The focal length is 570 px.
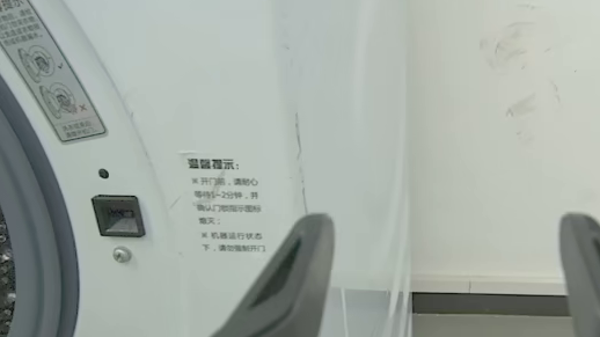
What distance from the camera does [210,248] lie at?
285mm

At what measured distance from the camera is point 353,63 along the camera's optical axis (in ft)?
1.232

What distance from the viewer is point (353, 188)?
14.75 inches

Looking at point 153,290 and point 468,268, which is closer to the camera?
point 153,290

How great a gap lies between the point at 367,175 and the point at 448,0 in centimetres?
46.6

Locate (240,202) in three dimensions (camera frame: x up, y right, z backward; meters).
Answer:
(-0.015, -0.026, -0.272)

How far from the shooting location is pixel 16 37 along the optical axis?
292mm

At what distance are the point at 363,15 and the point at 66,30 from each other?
0.196 meters

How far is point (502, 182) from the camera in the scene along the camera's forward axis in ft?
2.824

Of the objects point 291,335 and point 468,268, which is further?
point 468,268

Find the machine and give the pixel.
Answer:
(358, 144)

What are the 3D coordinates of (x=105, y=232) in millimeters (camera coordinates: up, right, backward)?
(-33, -96, -321)

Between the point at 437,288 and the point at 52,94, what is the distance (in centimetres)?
77.3

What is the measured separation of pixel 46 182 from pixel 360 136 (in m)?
0.186

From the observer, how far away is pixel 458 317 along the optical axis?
949 millimetres

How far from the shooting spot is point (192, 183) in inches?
10.78

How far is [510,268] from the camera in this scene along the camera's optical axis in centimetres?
90.6
